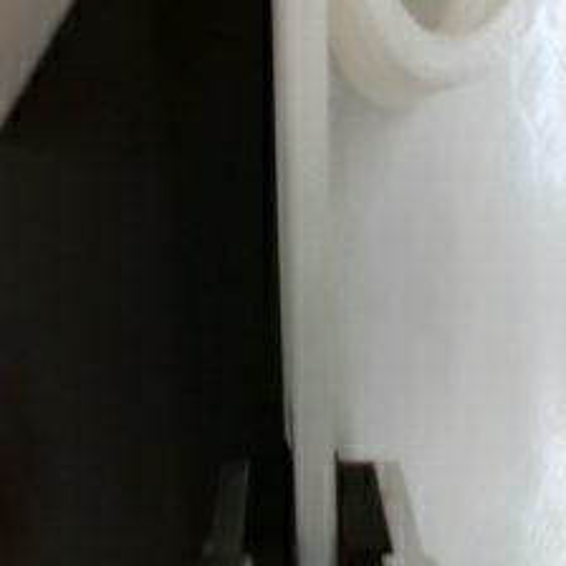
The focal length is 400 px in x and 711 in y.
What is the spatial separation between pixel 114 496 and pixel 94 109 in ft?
0.173

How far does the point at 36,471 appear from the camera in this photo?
9.7 centimetres

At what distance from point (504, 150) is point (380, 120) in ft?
0.113

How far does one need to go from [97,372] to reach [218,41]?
0.054 m

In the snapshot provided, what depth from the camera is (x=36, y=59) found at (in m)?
0.093

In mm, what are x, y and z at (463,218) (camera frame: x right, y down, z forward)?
(49, -9, 110)

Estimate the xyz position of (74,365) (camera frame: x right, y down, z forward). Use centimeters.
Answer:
(-5.1, 1.2, 9.6)

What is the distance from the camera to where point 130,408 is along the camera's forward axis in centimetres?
9.8

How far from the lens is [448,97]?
10.8 centimetres

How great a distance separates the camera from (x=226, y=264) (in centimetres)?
9.8

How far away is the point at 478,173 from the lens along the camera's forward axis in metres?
0.109

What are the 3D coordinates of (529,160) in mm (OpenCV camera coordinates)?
(66, -18, 110)

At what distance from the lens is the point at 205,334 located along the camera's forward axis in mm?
98

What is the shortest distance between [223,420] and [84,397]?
0.110 feet

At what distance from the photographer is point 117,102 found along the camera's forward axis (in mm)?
95

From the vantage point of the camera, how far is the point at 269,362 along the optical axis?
0.100 metres

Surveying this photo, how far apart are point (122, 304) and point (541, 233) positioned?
0.367 feet
